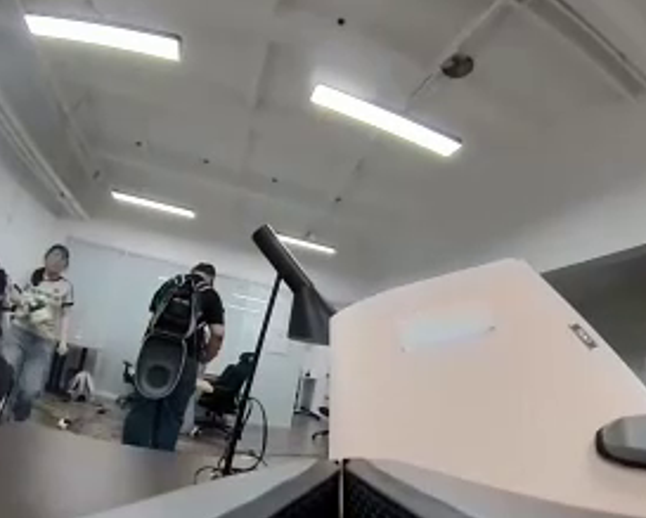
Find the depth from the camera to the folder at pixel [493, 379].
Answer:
0.9 feet.
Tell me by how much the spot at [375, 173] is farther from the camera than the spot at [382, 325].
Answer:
14.7 feet.
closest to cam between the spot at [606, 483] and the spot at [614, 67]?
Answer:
The spot at [606, 483].
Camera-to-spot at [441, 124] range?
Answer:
12.1 feet.
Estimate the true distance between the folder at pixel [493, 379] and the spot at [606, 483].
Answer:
0.4 feet.
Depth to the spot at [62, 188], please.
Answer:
14.6 feet.
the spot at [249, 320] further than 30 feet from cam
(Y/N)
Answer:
N.
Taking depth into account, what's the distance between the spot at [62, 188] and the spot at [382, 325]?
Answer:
18.4 feet.
